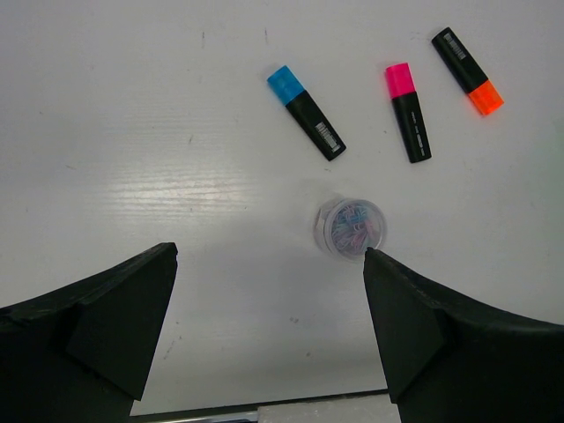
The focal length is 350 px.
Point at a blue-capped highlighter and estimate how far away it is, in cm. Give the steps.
Position in the image: (286, 87)
Opposite edges: (275, 72), (338, 154)
Size in the image = √((338 − 275)² + (154 − 72)²) = 103 px
True size ≈ 10.4 cm
Depth = focal length × true size / size in the image = 350 × 10.4 / 103 = 35.3 cm
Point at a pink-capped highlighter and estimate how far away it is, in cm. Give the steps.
Position in the image: (398, 75)
Opposite edges: (395, 65), (422, 160)
Size in the image = √((422 − 395)² + (160 − 65)²) = 99 px
True size ≈ 10.4 cm
Depth = focal length × true size / size in the image = 350 × 10.4 / 99 = 36.8 cm
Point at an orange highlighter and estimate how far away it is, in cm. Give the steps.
Position in the image: (459, 61)
Opposite edges: (438, 33), (495, 110)
Size in the image = √((495 − 438)² + (110 − 33)²) = 96 px
True size ≈ 10.5 cm
Depth = focal length × true size / size in the image = 350 × 10.5 / 96 = 38.3 cm
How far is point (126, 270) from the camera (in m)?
0.11
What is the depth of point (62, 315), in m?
0.07
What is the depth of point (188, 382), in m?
0.34
